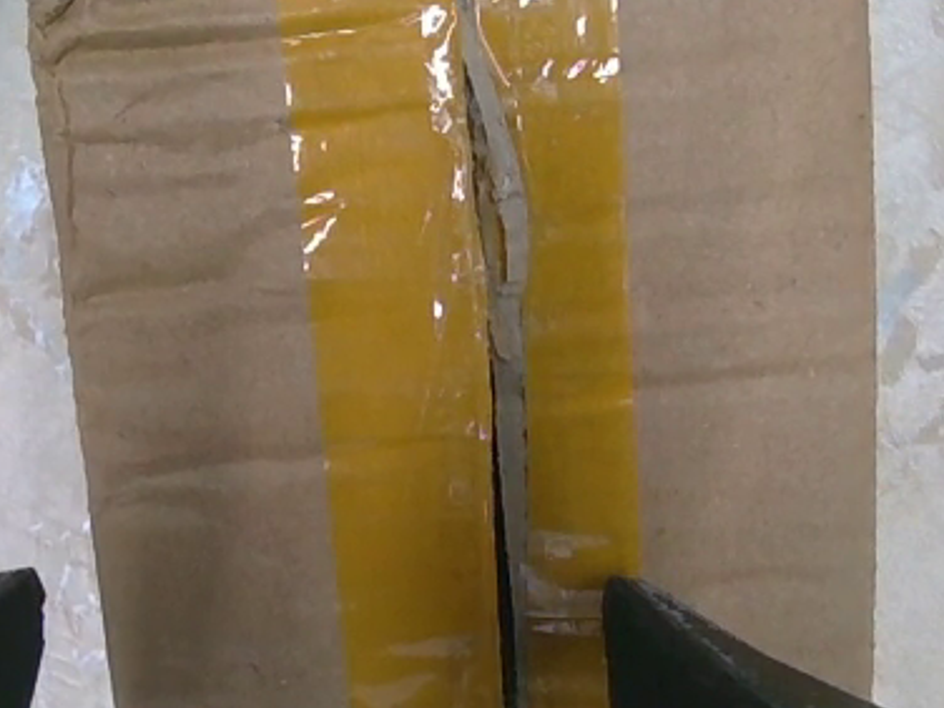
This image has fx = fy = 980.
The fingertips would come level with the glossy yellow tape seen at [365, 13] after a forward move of 1.6 inches.
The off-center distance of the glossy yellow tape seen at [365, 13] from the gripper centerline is 0.3 inches to the right.
